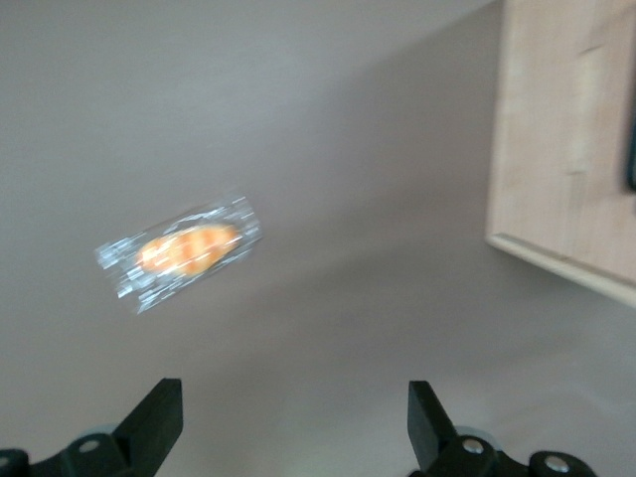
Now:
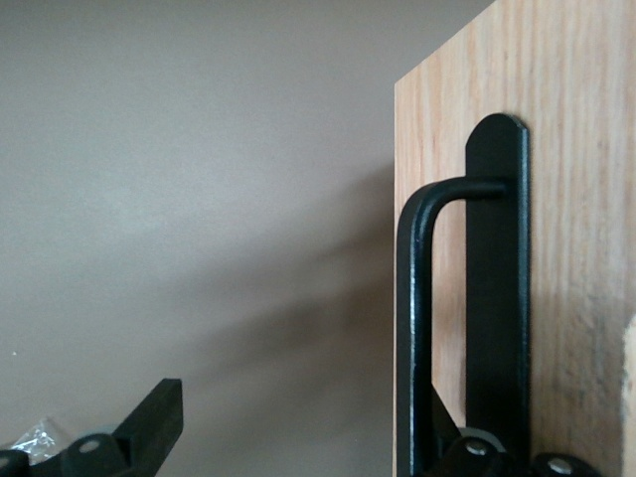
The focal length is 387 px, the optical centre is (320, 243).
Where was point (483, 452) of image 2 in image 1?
on the gripper
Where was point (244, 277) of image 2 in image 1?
[349, 93]
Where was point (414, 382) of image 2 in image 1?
on the gripper
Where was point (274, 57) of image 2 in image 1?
out of view
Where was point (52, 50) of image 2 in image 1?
out of view
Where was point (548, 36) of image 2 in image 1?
out of view
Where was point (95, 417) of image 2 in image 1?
[253, 184]
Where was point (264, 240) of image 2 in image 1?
[364, 66]
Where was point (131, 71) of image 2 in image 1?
out of view
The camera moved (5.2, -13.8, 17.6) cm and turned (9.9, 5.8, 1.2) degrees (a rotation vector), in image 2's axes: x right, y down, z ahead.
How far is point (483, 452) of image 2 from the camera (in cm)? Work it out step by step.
In image 1: it moves with the camera, so can't triangulate
Depth by eye ≈ 9.8 cm
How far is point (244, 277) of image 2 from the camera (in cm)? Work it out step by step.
In image 1: (349, 93)
Lens distortion: small
Without the rotation = (349, 93) rotated by (-9.9, -5.8, -1.2) degrees = (307, 166)
Parallax in y = 166 − 277 = -111 px
Pixels from centre = 166 − 243 = -77 px
Depth = (focal length × move down − pixels from centre × move ahead) ÷ parallax = (387 × (-13.8) − (-77) × 17.6) ÷ (-111) = (-5340.6 − (-1355.2)) ÷ (-111) = -3985.4 ÷ (-111) = 35.9 cm
